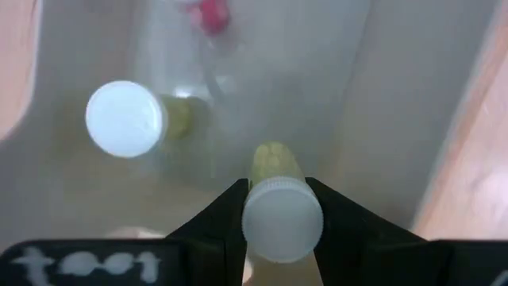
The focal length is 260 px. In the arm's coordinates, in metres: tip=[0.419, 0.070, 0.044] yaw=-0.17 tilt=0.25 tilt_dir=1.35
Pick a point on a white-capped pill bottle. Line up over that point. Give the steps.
White-capped pill bottle: at (282, 218)
Where the gripper would land: (279, 191)
Gap right in the picture ~ -0.002 m
Gap up in the picture ~ 0.000 m
Picture right, in the arm's axes = (cos(yaw), sin(yaw)) = (cos(-0.17), sin(-0.17)) = (0.986, -0.169)
Picture up, in the arm's axes = (-sin(yaw), cos(yaw)) = (0.169, 0.986)
Move = gap right * picture right + gap up * picture up = -0.002 * (0.986, -0.169) + 0.000 * (0.169, 0.986) = (-0.002, 0.000) m
New position = tip + move = (0.419, 0.070) + (-0.002, 0.000) = (0.417, 0.070) m
Distance to move = sqrt((-0.002)**2 + 0.000**2) = 0.002 m
Lined up before the move (within 0.02 m)? 0.002 < 0.02, so yes
